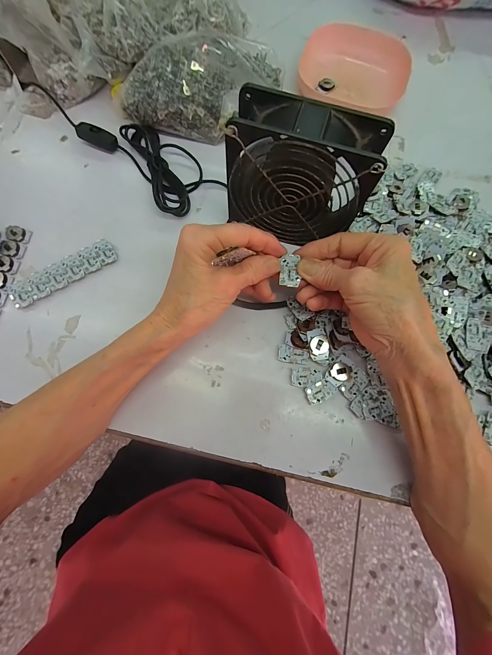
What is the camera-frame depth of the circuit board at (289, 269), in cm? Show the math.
Edge pixels: (291, 253), (289, 288)
Real size across the line of sight ≈ 2.9 cm
Apparent size = √((291 − 289)² + (288 − 253)²) = 35 px
Focal length ≈ 270 px
Depth = focal length × real size / apparent size = 270 × 2.9 / 35 = 22.4 cm
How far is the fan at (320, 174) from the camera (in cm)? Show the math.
Edge pixels: (225, 133), (383, 175)
Real size across the line of sight ≈ 14.9 cm
Apparent size = √((383 − 225)² + (175 − 133)²) = 163 px
Depth = focal length × real size / apparent size = 270 × 14.9 / 163 = 24.7 cm
